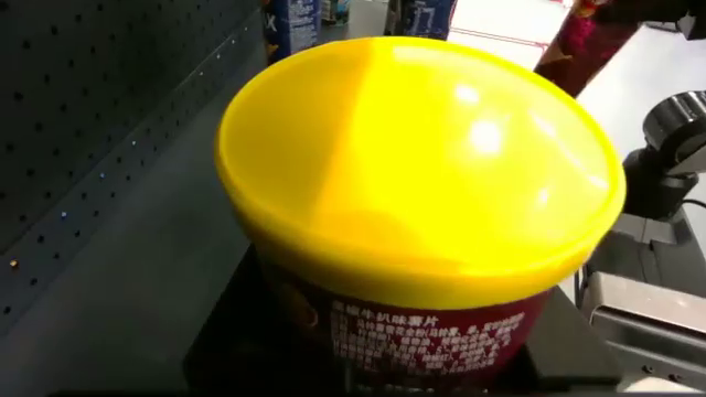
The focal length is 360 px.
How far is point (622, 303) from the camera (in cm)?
41.1
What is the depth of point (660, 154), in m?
0.455
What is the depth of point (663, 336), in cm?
39.7
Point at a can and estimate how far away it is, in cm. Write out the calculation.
Location: (295, 40)
Edges: (265, 31), (319, 31)
Span in the image = 319 − 265 = 54 px
Actual span ≈ 6.1 cm
Depth = focal length × actual span / span in the image = 360 × 6.1 / 54 = 40.7 cm
